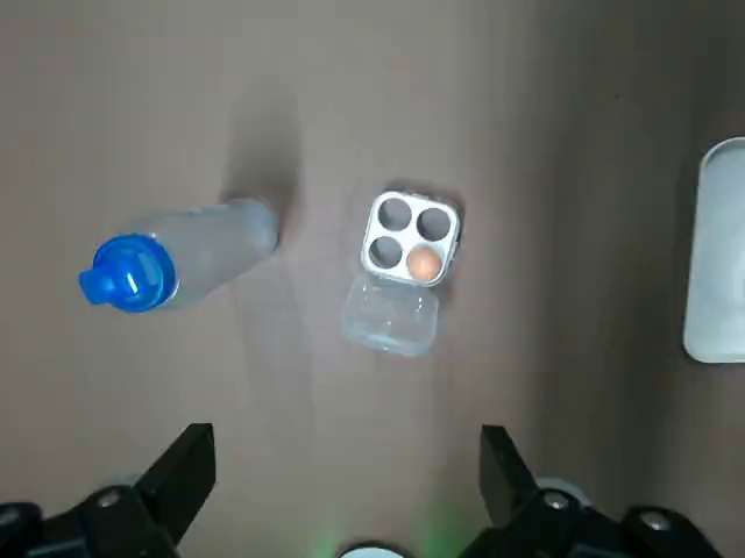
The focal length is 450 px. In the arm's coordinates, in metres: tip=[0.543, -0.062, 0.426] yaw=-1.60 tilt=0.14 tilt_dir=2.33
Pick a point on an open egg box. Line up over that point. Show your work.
Open egg box: at (408, 240)
Where the gripper would land: (404, 254)
Offset right in the picture ≈ 0.004 m
Offset up in the picture ≈ 0.017 m
Picture right, in the arm's axes = (cos(yaw), sin(yaw)) = (cos(-1.60), sin(-1.60)) = (-0.029, -1.000)
Picture up, in the arm's axes = (-sin(yaw), cos(yaw)) = (1.000, -0.029)
Move = offset right × picture right + offset up × picture up = 0.004 × (-0.029, -1.000) + 0.017 × (1.000, -0.029) = (0.017, -0.004) m
Target = tip + move = (0.543, -0.062) + (0.017, -0.004) = (0.560, -0.066) m
Length of the move = √(0.017² + (-0.004)²) = 0.017 m
Lined up to begin with (within 0.02 m)? 0.017 < 0.02, so yes
